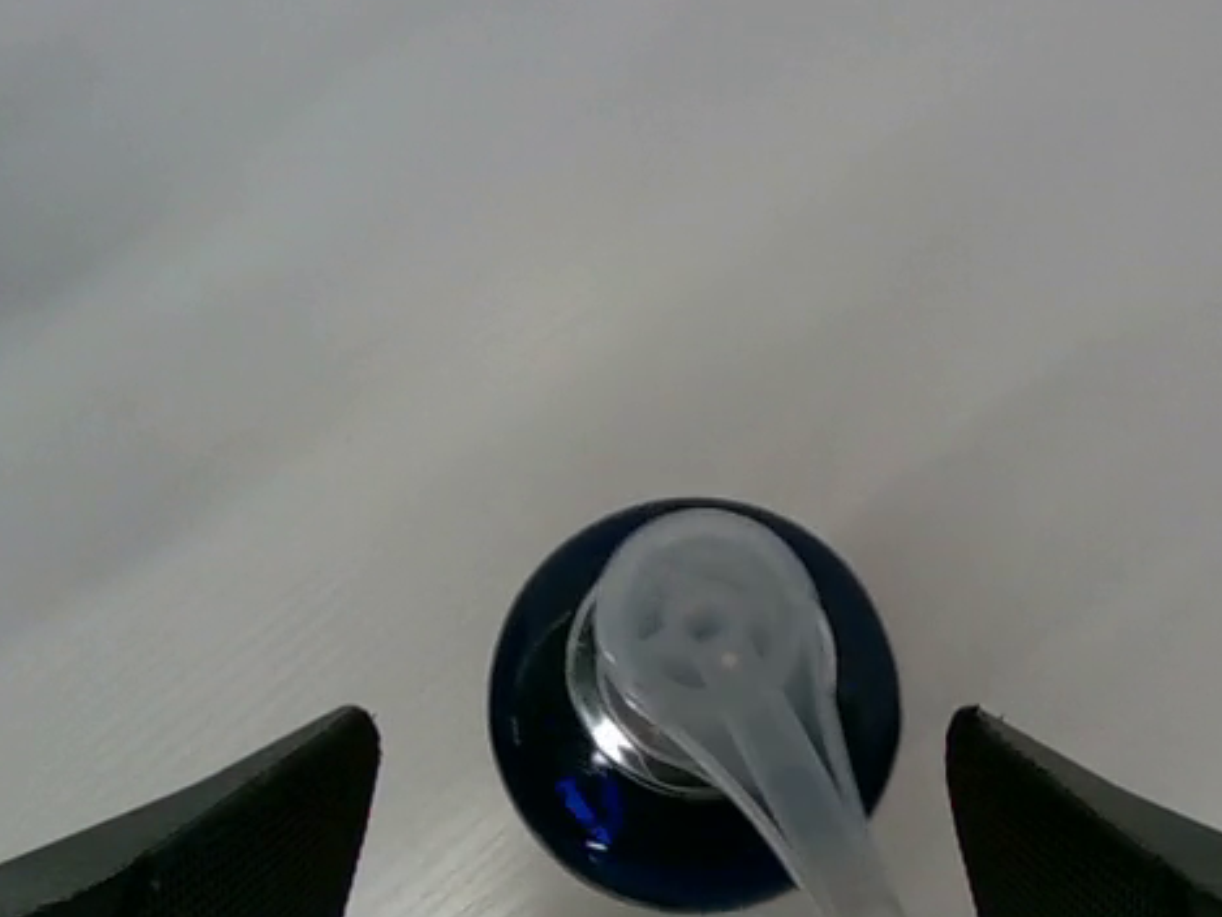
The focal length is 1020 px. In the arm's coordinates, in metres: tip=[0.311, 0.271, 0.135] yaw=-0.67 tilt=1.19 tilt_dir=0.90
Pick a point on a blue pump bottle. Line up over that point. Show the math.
Blue pump bottle: at (569, 769)
Where the gripper would land: (669, 803)
Offset right in the image: about -0.012 m
Offset up in the image: about -0.009 m (measured in the arm's xy plane; from this camera angle, the point appears above the landing spot)
Image right, in the arm's axes = (cos(yaw), sin(yaw)) = (cos(-0.67), sin(-0.67)) = (0.784, -0.621)
Image up, in the arm's axes = (-sin(yaw), cos(yaw)) = (0.621, 0.784)
Move = offset right * image right + offset up * image up = -0.012 * (0.784, -0.621) + (-0.009) * (0.621, 0.784) = (-0.015, 0.000) m
Target = tip + move = (0.311, 0.271) + (-0.015, 0.000) = (0.296, 0.271) m
Length of the move = sqrt((-0.015)^2 + 0.000^2) = 0.015 m
Already lined up (within 0.02 m)? 0.015 < 0.02, so yes
